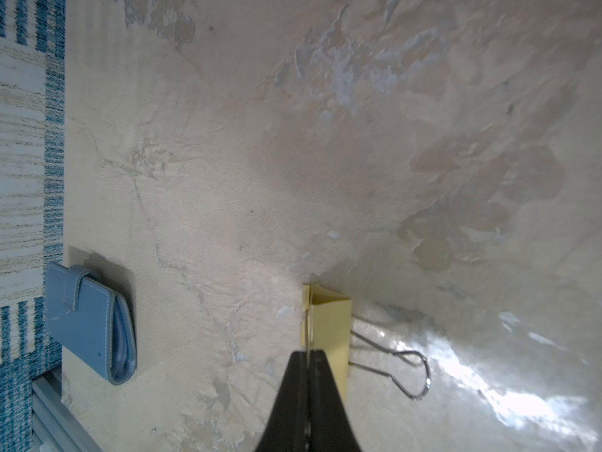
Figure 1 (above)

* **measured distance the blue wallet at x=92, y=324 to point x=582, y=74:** 30.6 cm
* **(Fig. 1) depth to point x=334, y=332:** 11.7 cm
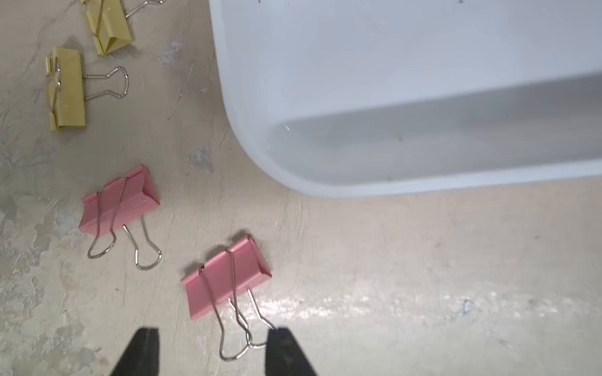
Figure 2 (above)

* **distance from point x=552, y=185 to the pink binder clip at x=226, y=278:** 18.0 cm
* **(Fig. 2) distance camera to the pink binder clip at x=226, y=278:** 21.8 cm
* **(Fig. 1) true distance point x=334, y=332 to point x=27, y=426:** 48.3 cm
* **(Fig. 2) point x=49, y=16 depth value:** 21.1 cm
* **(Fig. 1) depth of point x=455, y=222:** 9.7 cm
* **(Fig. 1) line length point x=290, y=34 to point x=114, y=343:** 24.1 cm
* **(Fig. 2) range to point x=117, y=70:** 21.6 cm
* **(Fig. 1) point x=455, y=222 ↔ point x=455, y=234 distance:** 0.4 cm
